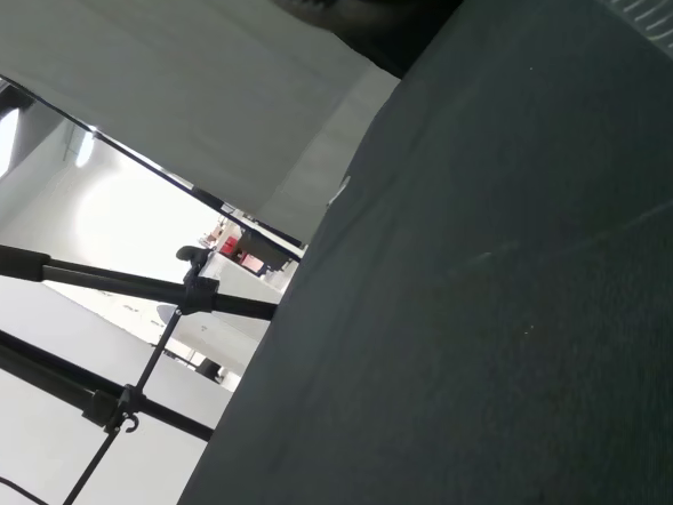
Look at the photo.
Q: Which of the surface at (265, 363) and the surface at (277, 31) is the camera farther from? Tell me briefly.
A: The surface at (277, 31), I'd say.
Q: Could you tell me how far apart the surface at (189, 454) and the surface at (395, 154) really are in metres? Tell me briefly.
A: Around 1.76 m, point to point.
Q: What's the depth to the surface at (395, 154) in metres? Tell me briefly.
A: The depth is 0.58 m.
